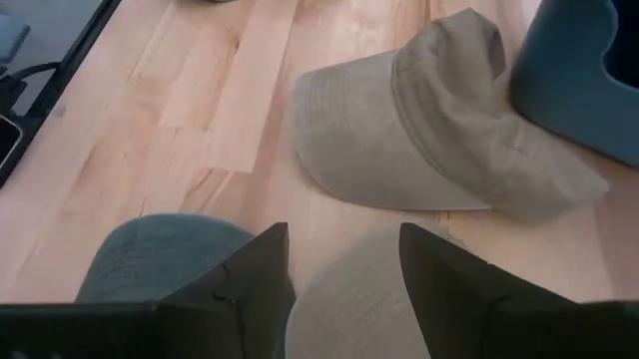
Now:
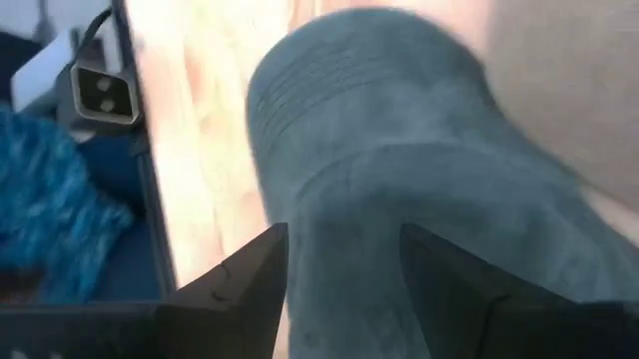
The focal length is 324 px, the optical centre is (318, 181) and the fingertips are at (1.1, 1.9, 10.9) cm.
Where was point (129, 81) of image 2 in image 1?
[21, 132]
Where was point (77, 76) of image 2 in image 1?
out of view
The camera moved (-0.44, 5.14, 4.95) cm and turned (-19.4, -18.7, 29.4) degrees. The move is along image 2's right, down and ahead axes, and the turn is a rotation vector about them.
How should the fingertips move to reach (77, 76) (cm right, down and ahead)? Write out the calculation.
Same point in image 1: out of view, so can't triangulate
Depth ≈ 23.7 cm
Right of the camera ≈ -17.9 cm
Down from the camera ≈ -7.8 cm
Offset = (right, down, depth) - fingertips = (-17.9, -7.8, 23.7) - (1.1, 1.9, 10.9) = (-19.0, -9.7, 12.8) cm
Between the fingers? no
